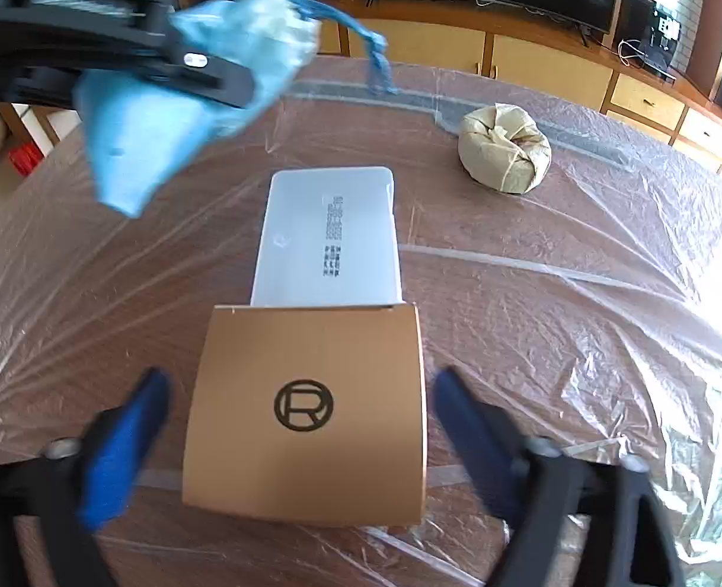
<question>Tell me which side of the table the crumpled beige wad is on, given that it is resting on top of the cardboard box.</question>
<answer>It isn't on the box; it's on the table at the far right.</answer>
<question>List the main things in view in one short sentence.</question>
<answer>A cardboard box, a white rectangular item, a crumpled beige wad, a light blue bag and black-and-blue grippers are around a plastic-covered table, with wooden cabinets behind.</answer>
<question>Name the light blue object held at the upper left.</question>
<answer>A soft bag or pouch with a blue cord</answer>
<question>Can you tell how far the point at 587,353 is from the camera, in inches? Tell me briefly.</question>
<answer>It's roughly 5.2 inches from the lens.</answer>
<question>Could you estimate how far the crumpled beige paper ball at 505,149 is from the camera, in inches? Tell me briefly.</question>
<answer>About 6.2 inches from the camera.</answer>
<question>If you stretched a string from the crumpled beige paper ball at 505,149 straight to the point at 587,353, how long would it be, in inches? Tell me briefly.</question>
<answer>roughly 3.9 inches</answer>
<question>Tell me the distance between the spot at pixel 200,161 and the spot at pixel 481,79. Use inches. Tell me briefly.</question>
<answer>My estimate is 8.7 inches.</answer>
